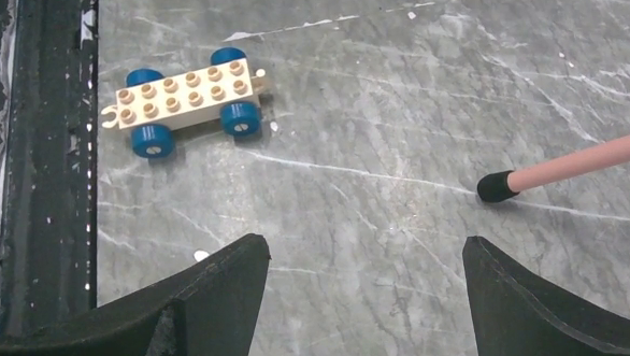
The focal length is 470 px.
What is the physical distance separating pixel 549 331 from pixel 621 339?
11 mm

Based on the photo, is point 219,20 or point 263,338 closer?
point 263,338

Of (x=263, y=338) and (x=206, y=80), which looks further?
(x=206, y=80)

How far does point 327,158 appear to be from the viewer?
342 mm

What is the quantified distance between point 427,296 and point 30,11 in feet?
1.308

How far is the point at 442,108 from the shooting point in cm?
34.1

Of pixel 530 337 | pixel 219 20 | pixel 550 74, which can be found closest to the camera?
pixel 530 337

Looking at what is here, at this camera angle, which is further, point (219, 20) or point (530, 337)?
point (219, 20)

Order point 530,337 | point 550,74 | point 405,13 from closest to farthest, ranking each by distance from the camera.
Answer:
point 530,337
point 550,74
point 405,13

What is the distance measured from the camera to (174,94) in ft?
1.136

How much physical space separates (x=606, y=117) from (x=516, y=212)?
103mm

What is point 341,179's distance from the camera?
0.335 m

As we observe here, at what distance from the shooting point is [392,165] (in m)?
0.332

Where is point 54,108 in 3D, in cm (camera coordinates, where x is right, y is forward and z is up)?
(-19.9, 39.1, 5.4)

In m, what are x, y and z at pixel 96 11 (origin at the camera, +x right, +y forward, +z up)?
(-0.182, 0.422, 0.140)

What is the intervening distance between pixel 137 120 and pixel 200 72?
55 millimetres

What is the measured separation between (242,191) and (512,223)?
191 millimetres

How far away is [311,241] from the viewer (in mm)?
323

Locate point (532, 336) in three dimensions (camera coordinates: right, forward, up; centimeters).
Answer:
(3.9, 7.8, -2.8)

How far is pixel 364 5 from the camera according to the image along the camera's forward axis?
38.3 cm

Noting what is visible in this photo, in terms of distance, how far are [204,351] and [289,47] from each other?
309mm

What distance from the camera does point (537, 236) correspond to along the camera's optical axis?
29.8cm

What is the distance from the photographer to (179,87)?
348 mm
